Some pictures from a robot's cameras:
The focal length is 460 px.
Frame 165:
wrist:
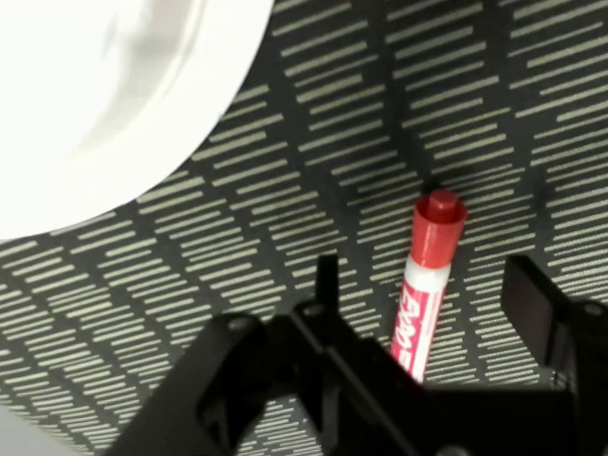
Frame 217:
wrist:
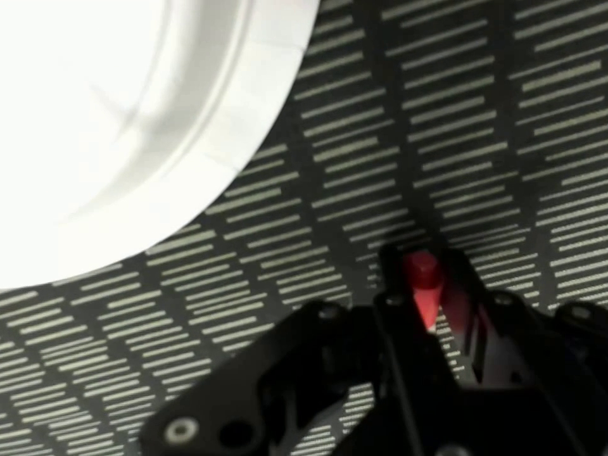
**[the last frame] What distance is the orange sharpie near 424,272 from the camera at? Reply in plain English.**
Judging by eye, the orange sharpie near 424,272 is 151mm from the camera.

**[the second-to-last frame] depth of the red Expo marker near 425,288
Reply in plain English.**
The distance between the lens and the red Expo marker near 425,288 is 172mm.

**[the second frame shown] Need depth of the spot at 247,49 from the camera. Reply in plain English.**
The distance between the lens and the spot at 247,49 is 125mm.

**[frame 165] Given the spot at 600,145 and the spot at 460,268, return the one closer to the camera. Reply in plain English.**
Of the spot at 600,145 and the spot at 460,268, the camera is closer to the spot at 600,145.

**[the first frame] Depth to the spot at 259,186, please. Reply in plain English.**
The spot at 259,186 is at a depth of 165mm.

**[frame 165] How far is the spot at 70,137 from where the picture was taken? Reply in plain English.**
The spot at 70,137 sits 152mm from the camera.

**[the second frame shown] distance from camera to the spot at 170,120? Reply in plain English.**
The scene depth at the spot at 170,120 is 136mm.

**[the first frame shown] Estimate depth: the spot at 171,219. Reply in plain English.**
The distance between the lens and the spot at 171,219 is 176mm.

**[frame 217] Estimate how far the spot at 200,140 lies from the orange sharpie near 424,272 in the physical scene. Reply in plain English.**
The straight-line distance between the orange sharpie near 424,272 and the spot at 200,140 is 82mm.

